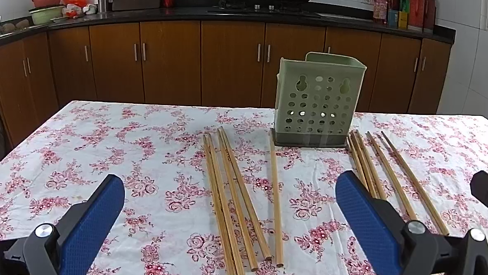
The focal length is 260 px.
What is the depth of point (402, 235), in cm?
6.1
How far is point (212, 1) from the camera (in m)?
1.879
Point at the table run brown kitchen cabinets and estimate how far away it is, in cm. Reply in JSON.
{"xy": [231, 65], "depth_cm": 151.1}
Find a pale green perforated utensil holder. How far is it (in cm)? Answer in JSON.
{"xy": [318, 102], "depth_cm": 36.6}
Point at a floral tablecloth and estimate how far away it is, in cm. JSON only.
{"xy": [107, 147], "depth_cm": 36.7}
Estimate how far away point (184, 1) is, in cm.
187.6
